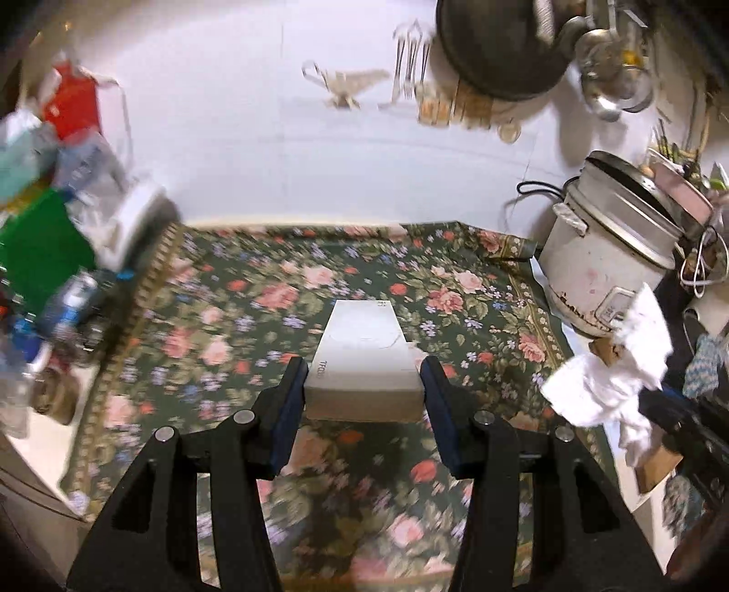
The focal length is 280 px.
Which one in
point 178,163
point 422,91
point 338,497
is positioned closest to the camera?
point 338,497

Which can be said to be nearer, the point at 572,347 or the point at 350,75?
the point at 350,75

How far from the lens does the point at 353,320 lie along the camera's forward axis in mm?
190

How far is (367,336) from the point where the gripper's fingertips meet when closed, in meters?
0.03

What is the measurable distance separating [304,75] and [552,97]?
41.4 centimetres

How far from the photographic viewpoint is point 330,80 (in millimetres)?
323

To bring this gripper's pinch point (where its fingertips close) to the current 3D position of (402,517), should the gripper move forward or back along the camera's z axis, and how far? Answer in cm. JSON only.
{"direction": "forward", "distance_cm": 7.5}

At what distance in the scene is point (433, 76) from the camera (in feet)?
1.04

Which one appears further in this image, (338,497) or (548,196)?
(548,196)

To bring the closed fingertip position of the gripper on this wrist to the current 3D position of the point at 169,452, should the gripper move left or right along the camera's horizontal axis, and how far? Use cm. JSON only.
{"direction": "left", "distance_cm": 5.5}

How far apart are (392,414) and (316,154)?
0.42 metres

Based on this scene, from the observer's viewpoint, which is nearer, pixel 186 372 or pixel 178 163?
pixel 186 372

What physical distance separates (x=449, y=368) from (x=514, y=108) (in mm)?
428

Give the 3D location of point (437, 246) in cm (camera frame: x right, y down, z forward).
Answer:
(13.9, -9.1, 51.6)

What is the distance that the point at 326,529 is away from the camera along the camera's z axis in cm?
19.2

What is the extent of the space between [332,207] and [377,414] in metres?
0.43

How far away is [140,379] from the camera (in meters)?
0.27

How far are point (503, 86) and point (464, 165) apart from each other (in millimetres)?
164

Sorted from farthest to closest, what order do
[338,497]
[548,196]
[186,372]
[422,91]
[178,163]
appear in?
[548,196] → [178,163] → [422,91] → [186,372] → [338,497]

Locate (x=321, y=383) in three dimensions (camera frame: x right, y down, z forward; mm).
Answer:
(-16, 34, 101)

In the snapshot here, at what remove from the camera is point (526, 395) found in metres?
0.31

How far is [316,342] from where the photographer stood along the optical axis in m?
0.35

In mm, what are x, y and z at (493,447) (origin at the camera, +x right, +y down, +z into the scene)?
(35, 41, 61)

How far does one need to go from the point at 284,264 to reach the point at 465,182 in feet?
1.14

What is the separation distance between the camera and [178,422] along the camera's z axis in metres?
0.25

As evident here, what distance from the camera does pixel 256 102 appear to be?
33.6cm

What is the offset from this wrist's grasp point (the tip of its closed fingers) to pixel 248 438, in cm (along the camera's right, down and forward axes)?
(-3.4, 0.8, -6.2)
